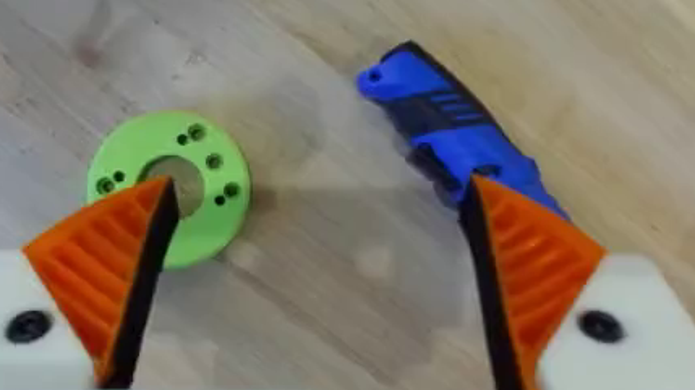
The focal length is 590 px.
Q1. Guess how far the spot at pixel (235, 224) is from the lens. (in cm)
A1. 33.2cm.

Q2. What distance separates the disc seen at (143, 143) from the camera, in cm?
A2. 32.0cm.

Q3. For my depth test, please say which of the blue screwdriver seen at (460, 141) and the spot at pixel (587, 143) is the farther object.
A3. The spot at pixel (587, 143).

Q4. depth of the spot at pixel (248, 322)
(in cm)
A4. 35.4cm.

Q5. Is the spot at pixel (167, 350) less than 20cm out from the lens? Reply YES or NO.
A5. NO.

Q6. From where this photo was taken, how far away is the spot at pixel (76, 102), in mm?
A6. 331mm.

